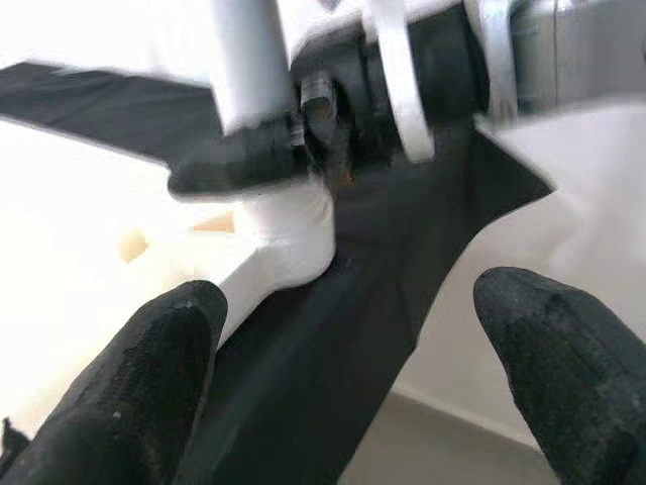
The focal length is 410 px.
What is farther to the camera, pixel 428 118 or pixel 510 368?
pixel 428 118

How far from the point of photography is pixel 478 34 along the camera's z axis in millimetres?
141

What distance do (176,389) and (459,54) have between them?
0.456ft

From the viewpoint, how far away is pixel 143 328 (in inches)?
2.82

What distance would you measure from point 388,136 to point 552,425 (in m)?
0.123

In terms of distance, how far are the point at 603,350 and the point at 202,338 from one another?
0.071 metres

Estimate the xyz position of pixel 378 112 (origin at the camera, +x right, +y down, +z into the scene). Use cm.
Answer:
(2.0, -5.0, 15.9)

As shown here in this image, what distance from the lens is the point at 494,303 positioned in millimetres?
93

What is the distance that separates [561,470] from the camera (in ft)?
0.223

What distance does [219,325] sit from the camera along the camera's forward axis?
9.3 centimetres

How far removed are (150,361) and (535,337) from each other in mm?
68

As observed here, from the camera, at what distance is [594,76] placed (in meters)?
0.136

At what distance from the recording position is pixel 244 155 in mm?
172

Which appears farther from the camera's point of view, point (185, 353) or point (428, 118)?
point (428, 118)

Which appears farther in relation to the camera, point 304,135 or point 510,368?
point 304,135

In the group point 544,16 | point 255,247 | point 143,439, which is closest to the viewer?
point 143,439

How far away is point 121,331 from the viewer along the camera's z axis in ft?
0.238

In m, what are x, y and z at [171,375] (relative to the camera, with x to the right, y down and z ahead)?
(-0.027, 0.023, 0.071)

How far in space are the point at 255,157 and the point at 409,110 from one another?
0.064 m

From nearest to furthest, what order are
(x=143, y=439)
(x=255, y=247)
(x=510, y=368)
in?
(x=143, y=439) → (x=510, y=368) → (x=255, y=247)

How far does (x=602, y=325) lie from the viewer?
0.223 ft

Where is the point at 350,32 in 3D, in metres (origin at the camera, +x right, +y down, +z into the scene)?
(0.009, -0.080, 0.157)
